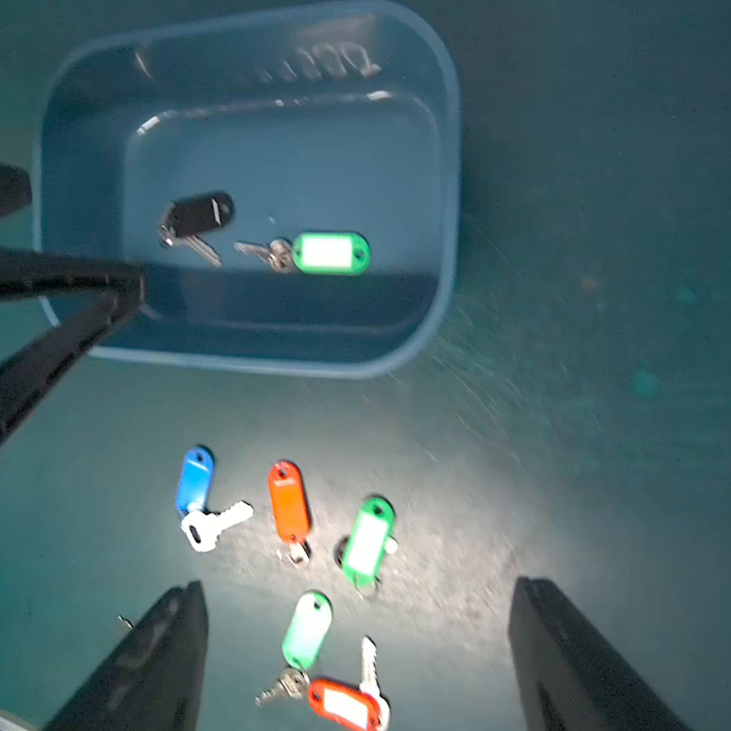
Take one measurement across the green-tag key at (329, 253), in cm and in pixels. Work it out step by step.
True span ≈ 5.0 cm
Opposite edges: (292, 253), (370, 253)
Span in the image = 370 - 292 = 78 px
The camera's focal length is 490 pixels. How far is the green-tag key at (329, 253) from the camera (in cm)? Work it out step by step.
Depth = focal length * true span / span in the image = 490 * 5.0 / 78 = 31.4 cm
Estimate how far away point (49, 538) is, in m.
0.380
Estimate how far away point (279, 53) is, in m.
0.274
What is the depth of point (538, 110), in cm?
26.7
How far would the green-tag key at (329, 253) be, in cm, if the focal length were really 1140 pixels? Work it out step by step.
Depth = focal length * true span / span in the image = 1140 * 5.0 / 78 = 73.1 cm
